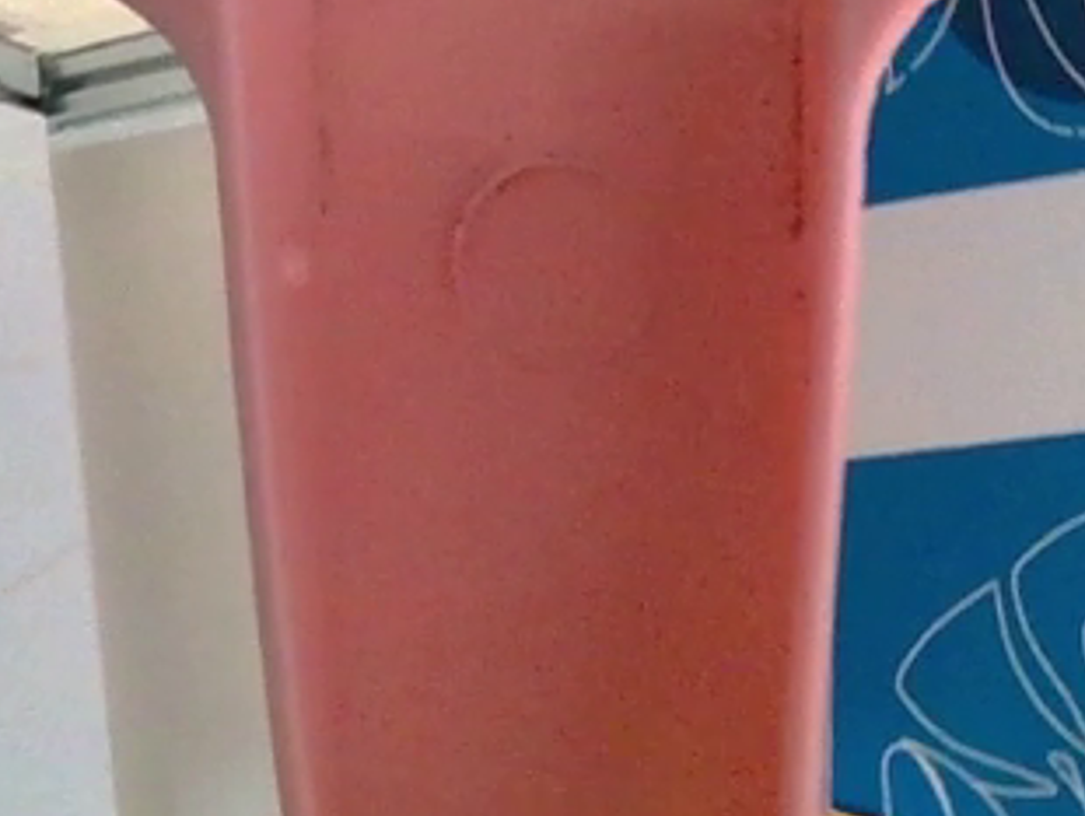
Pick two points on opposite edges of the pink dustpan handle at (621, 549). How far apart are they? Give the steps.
Physical size ~ 2.5 cm
Edge pixels: (260, 549), (831, 549)
Apparent size = 831 - 260 = 571 px
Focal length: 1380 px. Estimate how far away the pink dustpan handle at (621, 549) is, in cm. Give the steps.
Distance from the camera = focal length * physical size / apparent size = 1380 * 2.5 / 571 = 6.0 cm
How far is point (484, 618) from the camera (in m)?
0.067
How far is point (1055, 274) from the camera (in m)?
0.600
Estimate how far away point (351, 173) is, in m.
0.061
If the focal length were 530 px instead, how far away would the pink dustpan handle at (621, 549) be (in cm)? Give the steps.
Distance from the camera = focal length * physical size / apparent size = 530 * 2.5 / 571 = 2.3 cm
